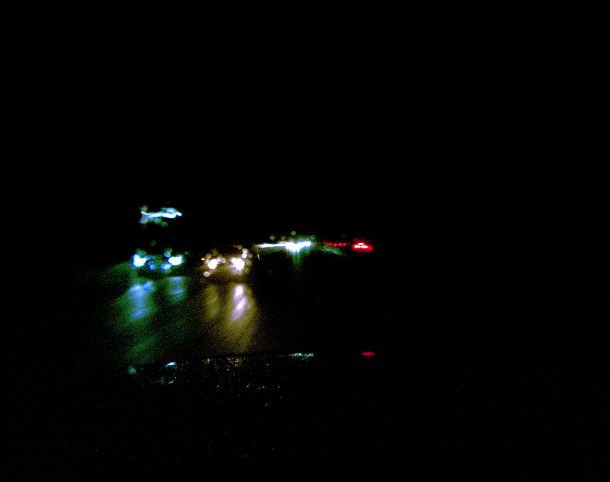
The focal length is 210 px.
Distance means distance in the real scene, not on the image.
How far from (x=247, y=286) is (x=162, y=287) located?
3.57 meters

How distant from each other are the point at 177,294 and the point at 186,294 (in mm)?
342

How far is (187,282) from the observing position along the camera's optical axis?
31.5ft

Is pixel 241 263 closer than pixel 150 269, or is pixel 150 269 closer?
pixel 241 263

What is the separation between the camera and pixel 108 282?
10371 millimetres

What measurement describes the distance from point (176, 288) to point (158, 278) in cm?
410

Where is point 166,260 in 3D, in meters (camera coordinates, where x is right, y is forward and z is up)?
(-7.53, 11.57, -0.92)

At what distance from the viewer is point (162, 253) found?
11.4 metres

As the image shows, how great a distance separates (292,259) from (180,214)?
35.3 feet

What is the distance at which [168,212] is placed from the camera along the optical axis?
41.7ft

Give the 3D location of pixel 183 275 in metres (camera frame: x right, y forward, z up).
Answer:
(-6.87, 12.04, -1.78)

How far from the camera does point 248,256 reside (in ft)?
34.2

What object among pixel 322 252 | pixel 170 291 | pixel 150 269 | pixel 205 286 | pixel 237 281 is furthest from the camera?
pixel 322 252

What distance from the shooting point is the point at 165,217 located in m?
11.6

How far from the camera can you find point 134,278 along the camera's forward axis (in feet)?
37.2

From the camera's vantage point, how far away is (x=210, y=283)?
9069 mm

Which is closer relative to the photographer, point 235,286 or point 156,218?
point 235,286

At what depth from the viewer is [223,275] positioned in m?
9.25

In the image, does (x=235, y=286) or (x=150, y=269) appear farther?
(x=150, y=269)

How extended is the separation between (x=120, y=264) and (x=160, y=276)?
592cm

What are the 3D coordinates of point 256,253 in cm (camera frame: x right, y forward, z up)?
(-286, 1241, -56)

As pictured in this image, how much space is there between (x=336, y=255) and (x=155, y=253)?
1470cm

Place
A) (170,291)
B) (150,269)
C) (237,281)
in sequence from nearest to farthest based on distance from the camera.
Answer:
(170,291) → (237,281) → (150,269)
